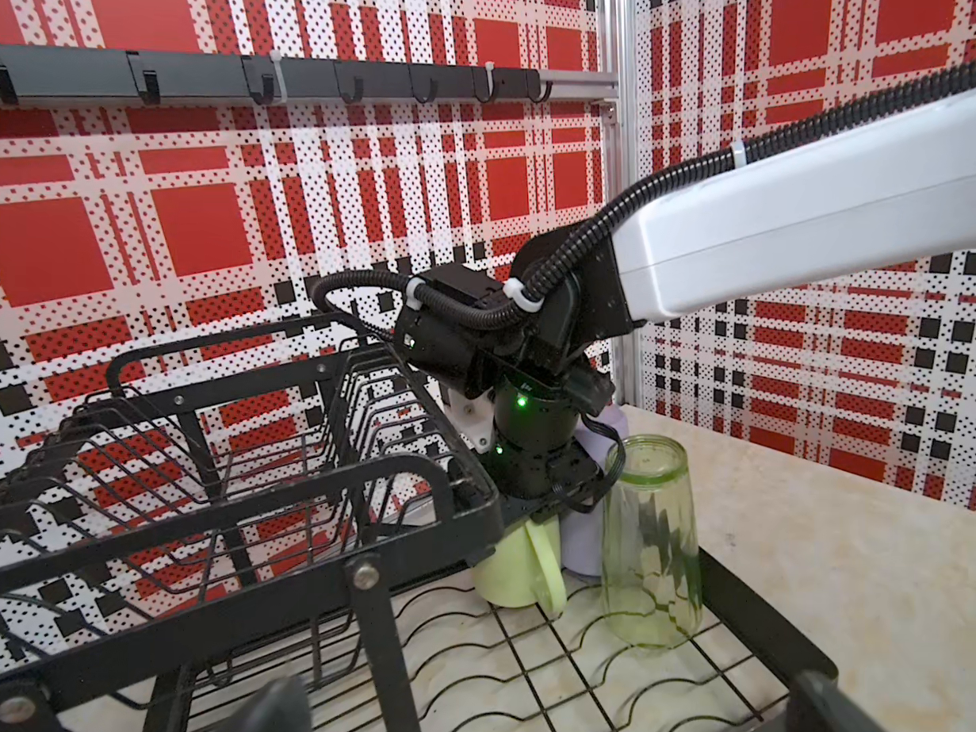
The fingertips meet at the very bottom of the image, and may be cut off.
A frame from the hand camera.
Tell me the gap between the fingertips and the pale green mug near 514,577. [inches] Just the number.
13.8

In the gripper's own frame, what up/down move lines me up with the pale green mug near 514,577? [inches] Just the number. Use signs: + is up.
-9.0

